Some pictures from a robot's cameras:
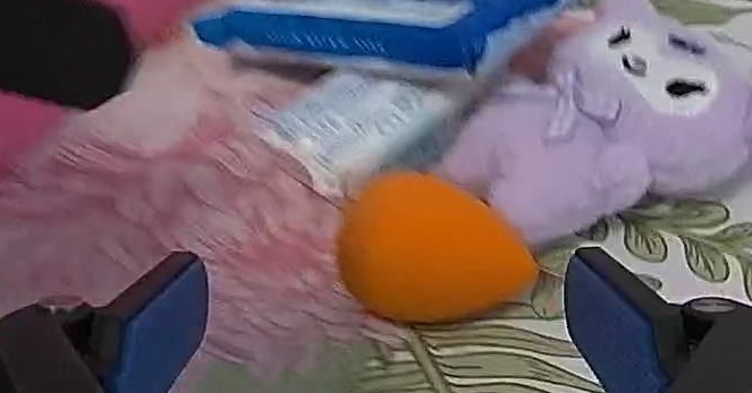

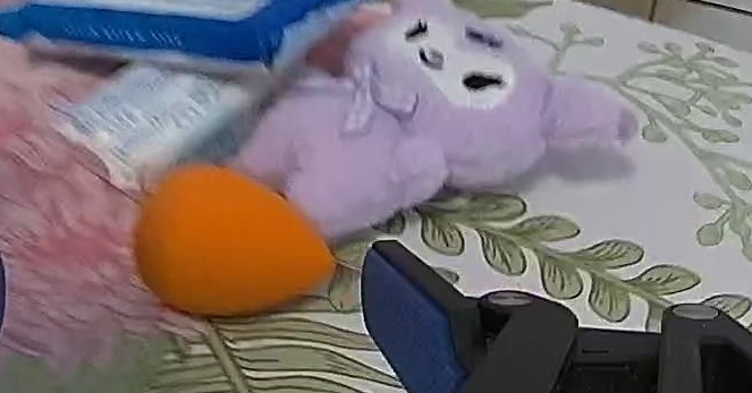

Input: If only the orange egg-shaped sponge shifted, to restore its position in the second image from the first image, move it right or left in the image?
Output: Left
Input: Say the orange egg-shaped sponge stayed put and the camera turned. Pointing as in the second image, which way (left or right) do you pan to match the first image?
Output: Left
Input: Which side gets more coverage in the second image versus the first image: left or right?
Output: Right
